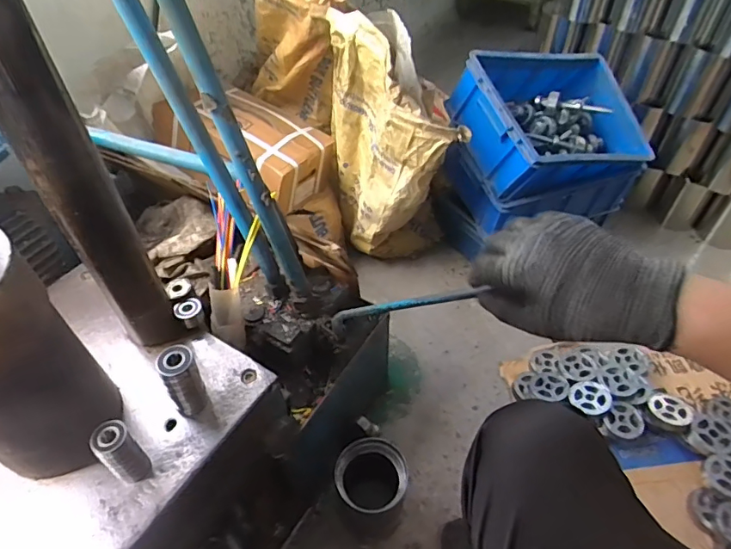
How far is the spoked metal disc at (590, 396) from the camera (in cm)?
100.8
